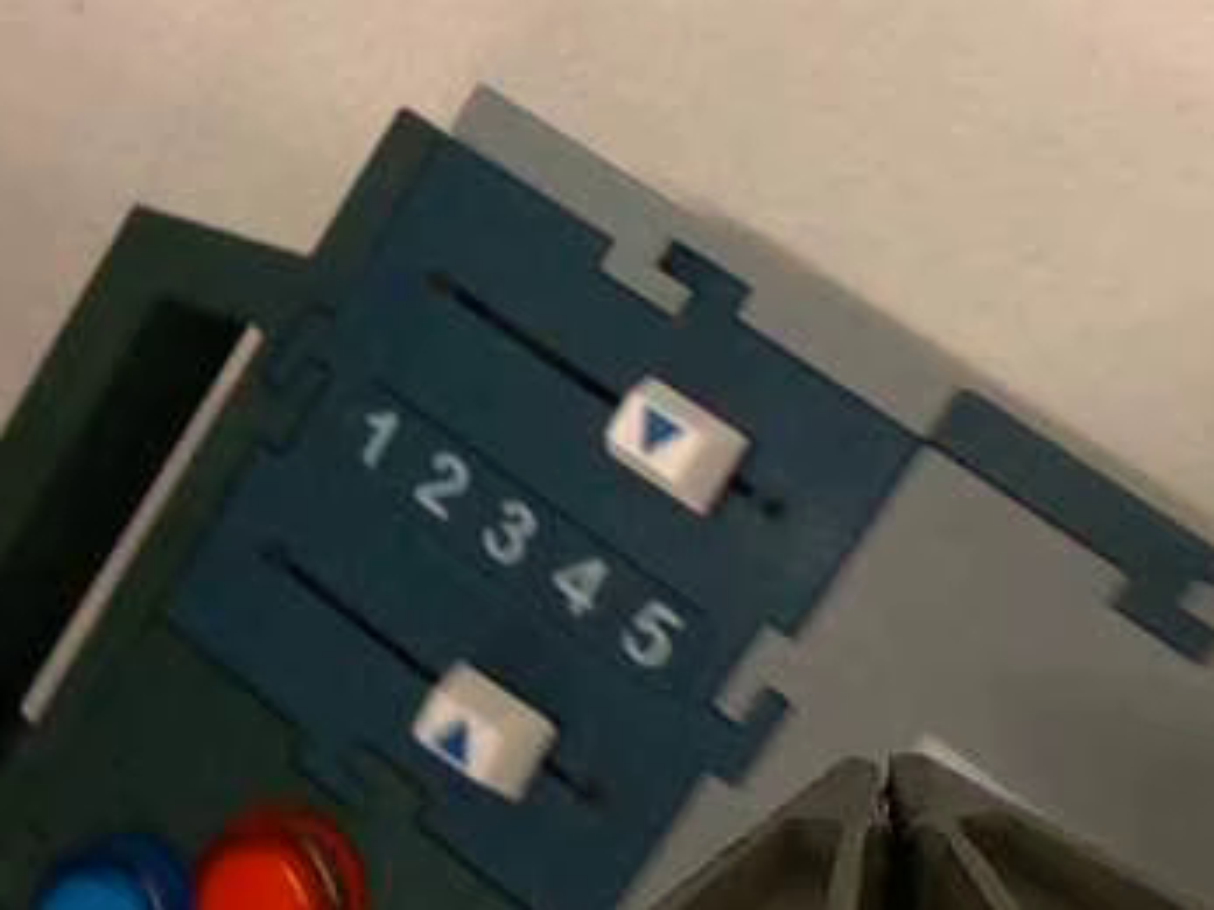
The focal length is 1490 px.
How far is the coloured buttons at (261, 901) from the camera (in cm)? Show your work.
True size ≈ 2.8 cm
Edges: (194, 901), (365, 901)
Apparent size = 365 − 194 = 171 px
Depth = focal length × true size / apparent size = 1490 × 2.8 / 171 = 24.4 cm
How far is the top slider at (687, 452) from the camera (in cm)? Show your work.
True size ≈ 2.0 cm
Edges: (620, 407), (728, 479)
Apparent size = √((728 − 620)² + (479 − 407)²) = 130 px
Depth = focal length × true size / apparent size = 1490 × 2.0 / 130 = 22.9 cm
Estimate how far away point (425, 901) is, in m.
0.25
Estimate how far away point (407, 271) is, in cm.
25.5
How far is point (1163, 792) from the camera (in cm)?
22.3
